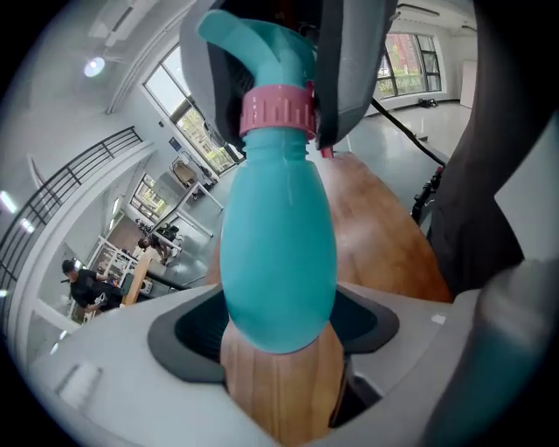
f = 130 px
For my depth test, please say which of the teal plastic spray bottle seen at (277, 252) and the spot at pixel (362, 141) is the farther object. spot at pixel (362, 141)
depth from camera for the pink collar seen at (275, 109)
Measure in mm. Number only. 57
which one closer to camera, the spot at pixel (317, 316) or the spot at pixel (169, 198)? spot at pixel (317, 316)
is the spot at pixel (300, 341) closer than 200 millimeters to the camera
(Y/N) Y
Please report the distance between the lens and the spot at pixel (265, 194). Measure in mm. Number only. 66
